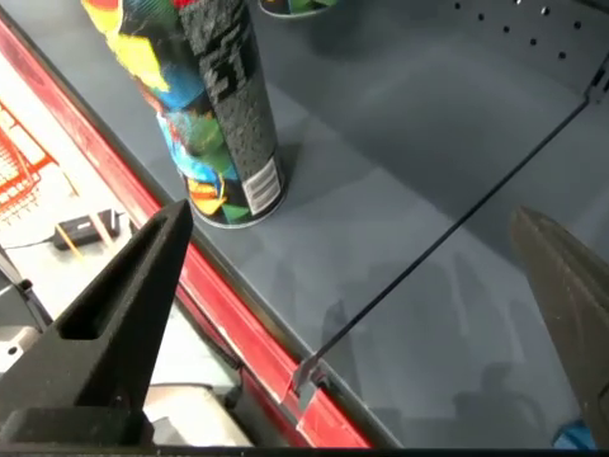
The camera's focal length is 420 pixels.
Give the depth of point (x=371, y=418) relative to the camera.
20.8 cm
Depth to point (x=254, y=70), please.
19.7 cm
Distance of point (x=272, y=208) from the lens?
27.7 cm
